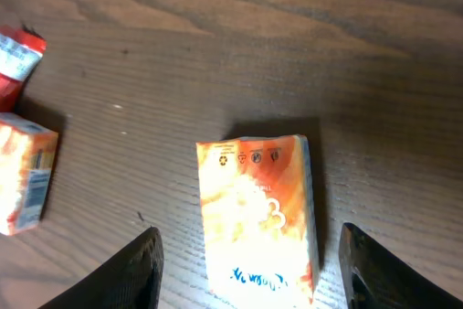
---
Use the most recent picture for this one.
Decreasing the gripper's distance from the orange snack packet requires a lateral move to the left.
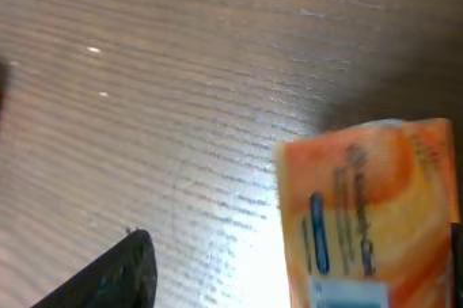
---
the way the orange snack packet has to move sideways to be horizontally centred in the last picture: left.
